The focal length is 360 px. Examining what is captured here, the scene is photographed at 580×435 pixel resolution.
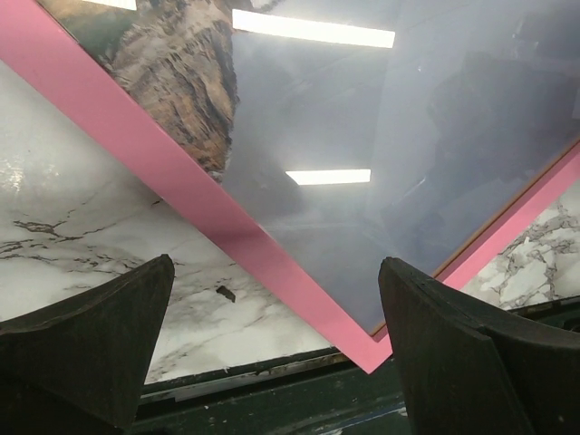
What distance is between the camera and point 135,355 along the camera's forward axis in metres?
0.112

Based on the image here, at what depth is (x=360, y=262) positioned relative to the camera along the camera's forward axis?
21.8cm

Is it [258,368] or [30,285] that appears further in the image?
[258,368]

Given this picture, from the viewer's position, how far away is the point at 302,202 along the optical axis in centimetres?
18.8

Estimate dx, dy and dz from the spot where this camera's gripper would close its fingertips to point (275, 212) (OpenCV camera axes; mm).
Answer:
(-2, -24, 35)

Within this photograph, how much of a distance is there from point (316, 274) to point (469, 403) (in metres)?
0.136

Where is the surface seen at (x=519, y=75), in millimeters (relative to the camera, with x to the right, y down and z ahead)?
(138, -89, 213)

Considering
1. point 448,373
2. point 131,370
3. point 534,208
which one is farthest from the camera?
point 534,208

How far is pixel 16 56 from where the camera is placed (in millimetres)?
117

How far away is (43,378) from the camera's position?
0.229 feet

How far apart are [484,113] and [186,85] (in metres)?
0.173

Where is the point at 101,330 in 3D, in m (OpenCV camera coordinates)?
(-0.049, 0.028, 0.091)

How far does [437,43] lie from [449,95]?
0.097ft

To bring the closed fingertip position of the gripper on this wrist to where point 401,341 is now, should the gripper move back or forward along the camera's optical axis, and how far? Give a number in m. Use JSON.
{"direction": "back", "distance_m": 0.029}

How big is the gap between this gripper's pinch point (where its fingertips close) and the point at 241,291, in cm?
6.1

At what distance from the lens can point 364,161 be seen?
0.193 metres

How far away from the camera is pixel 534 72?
216mm

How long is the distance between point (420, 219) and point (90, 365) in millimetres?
193

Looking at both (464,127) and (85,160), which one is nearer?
(85,160)

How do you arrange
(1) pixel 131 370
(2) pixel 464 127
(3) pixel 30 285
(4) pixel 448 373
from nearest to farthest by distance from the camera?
1. (4) pixel 448 373
2. (1) pixel 131 370
3. (3) pixel 30 285
4. (2) pixel 464 127

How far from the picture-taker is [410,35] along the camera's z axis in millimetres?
175

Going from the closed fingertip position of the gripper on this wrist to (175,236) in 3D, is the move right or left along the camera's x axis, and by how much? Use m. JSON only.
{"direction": "left", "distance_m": 0.051}

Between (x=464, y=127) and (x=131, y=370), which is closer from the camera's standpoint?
(x=131, y=370)

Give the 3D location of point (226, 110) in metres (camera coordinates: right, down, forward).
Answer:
(-0.029, -0.049, 0.154)

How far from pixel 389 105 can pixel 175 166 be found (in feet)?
0.370

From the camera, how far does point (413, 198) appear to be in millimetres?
216

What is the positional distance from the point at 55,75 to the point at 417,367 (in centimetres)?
15.3
